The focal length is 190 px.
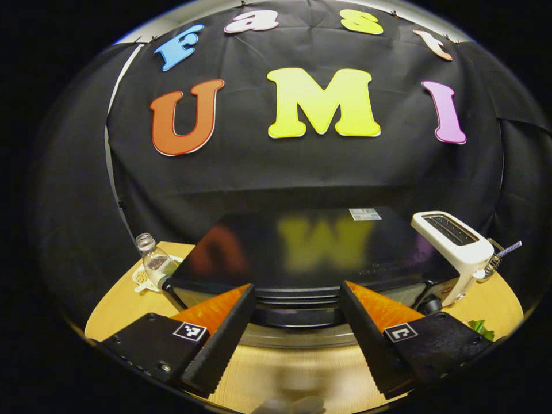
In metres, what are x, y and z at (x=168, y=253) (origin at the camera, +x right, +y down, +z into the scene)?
(-0.352, 0.162, 0.500)

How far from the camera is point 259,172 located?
0.52m

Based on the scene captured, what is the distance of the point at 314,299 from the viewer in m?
0.12

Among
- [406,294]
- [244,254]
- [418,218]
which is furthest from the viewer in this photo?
[418,218]

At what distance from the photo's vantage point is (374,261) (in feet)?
0.50

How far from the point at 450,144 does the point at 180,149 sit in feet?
3.04

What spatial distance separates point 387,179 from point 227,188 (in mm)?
489

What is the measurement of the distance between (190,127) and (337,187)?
1.664 ft

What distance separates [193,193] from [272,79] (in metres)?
0.47

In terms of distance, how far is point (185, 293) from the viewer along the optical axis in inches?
5.74

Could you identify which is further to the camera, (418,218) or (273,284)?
(418,218)

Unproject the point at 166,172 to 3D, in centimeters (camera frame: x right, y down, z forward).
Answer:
(-38.1, -13.5, 54.1)

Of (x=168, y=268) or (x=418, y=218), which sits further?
(x=418, y=218)

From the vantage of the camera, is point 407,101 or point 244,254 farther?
point 407,101

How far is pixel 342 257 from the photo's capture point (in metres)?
0.17

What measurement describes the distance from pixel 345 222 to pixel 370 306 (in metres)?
0.16

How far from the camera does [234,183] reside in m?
0.54

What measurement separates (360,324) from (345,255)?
0.310ft

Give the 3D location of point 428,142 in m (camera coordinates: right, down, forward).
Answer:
(0.490, -0.252, 0.416)

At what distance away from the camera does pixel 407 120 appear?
0.41 meters

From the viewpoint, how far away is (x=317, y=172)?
19.76 inches

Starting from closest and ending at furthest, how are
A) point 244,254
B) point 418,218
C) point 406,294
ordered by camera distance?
point 406,294 → point 244,254 → point 418,218

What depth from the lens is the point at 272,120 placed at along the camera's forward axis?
18.48 inches
